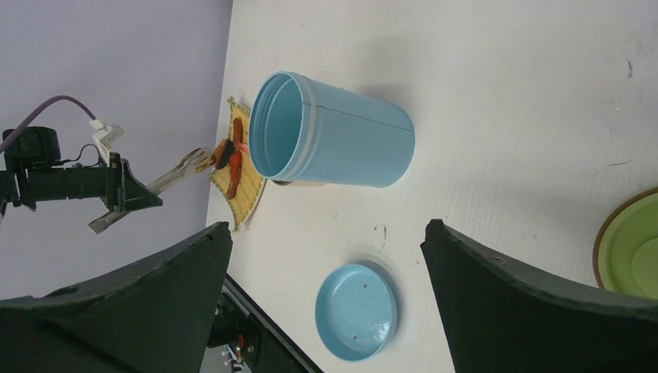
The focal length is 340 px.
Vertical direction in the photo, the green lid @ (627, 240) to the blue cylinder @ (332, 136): up.
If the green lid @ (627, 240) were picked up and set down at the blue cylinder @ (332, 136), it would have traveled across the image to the left.
